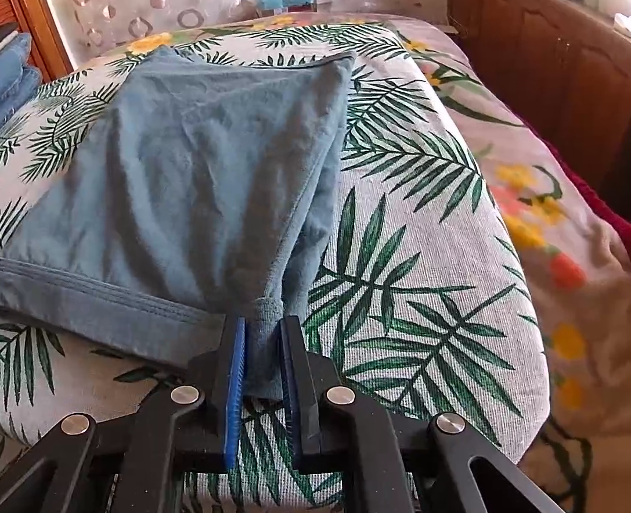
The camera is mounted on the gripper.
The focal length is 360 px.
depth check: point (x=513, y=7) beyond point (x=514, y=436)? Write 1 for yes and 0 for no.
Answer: 1
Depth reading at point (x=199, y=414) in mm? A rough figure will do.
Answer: 75
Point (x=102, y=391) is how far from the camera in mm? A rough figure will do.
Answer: 130
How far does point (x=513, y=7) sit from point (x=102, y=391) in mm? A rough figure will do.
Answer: 1870
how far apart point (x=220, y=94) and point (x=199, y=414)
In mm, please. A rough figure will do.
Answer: 221
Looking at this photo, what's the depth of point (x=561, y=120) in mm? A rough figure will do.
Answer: 1161
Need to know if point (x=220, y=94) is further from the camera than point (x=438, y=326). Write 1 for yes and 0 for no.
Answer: 1
